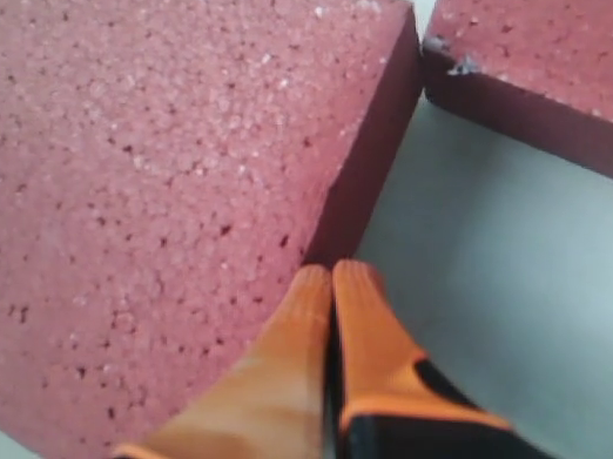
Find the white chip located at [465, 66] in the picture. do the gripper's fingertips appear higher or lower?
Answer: lower
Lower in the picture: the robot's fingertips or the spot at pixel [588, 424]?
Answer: the spot at pixel [588, 424]
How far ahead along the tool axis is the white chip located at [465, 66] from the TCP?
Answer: approximately 3.8 cm
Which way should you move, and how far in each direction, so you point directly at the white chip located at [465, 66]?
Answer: right by 3.2 cm, then up by 4.2 cm
